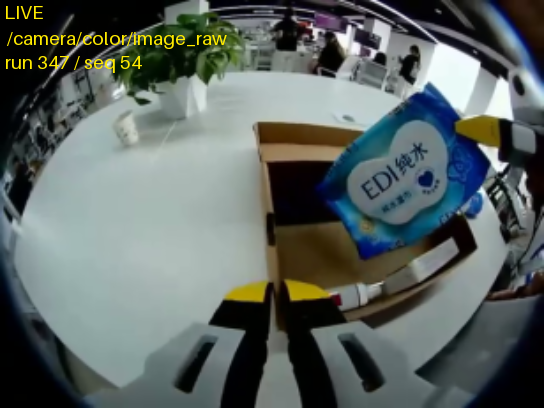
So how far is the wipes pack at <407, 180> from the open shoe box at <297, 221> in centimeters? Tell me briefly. About 14.1 cm apart.
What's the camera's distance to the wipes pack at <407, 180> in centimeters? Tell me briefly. That's 12.7 cm.
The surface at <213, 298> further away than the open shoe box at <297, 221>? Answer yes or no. no
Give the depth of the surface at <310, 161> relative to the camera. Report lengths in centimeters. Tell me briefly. Around 17.7 cm.
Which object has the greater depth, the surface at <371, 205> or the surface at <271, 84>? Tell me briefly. The surface at <271, 84> sits farther back.
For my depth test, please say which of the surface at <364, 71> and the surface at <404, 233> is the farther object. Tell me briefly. Looks like the surface at <364, 71>.
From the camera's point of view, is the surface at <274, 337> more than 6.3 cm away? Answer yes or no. yes
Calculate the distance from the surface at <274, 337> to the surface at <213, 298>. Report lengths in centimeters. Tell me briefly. I'd say 8.1 cm.
